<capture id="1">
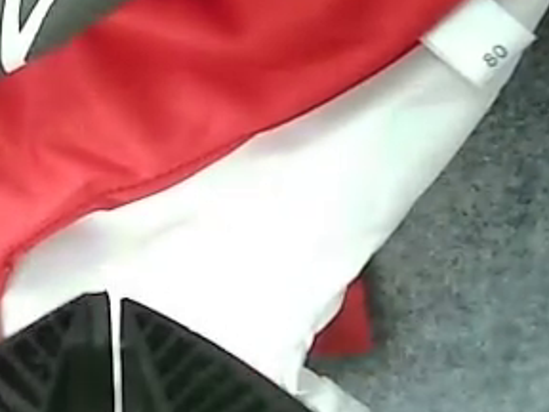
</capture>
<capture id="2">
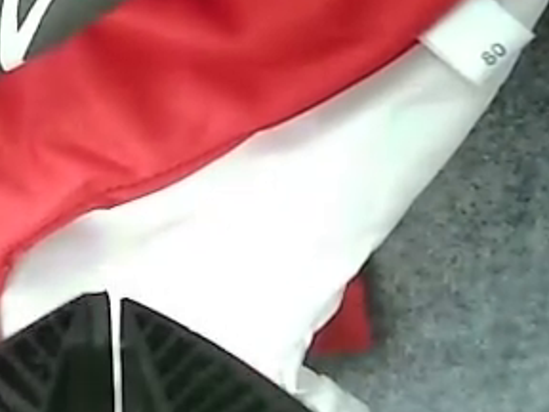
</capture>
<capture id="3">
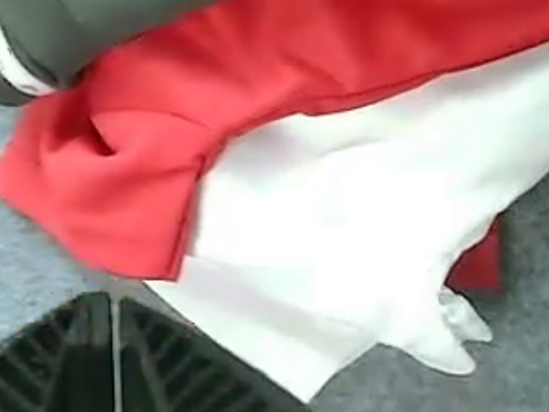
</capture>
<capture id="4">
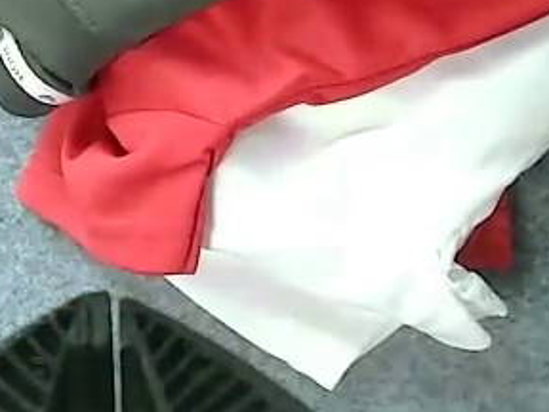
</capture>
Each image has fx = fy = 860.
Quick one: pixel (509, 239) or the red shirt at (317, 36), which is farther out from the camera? pixel (509, 239)
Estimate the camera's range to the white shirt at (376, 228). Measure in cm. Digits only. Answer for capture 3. 23.9
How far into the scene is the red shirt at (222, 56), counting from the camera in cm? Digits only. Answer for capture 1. 17.5
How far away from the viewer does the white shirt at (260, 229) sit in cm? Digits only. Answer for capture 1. 19.1
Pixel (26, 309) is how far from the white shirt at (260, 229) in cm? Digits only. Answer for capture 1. 5.6
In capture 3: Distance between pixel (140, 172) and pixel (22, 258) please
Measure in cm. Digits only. 9.7
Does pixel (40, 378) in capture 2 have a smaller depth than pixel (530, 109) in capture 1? Yes
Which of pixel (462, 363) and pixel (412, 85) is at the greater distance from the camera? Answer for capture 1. pixel (462, 363)
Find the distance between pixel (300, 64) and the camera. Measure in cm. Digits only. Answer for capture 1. 17.7
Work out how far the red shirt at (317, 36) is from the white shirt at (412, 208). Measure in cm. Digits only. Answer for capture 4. 5.4
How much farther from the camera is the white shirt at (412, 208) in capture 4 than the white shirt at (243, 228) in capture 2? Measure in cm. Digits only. 5.2
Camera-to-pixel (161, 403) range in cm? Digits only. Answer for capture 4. 10.6
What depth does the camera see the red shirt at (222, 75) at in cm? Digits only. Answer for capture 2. 17.7
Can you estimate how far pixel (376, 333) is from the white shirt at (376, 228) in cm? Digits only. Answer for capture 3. 2.9
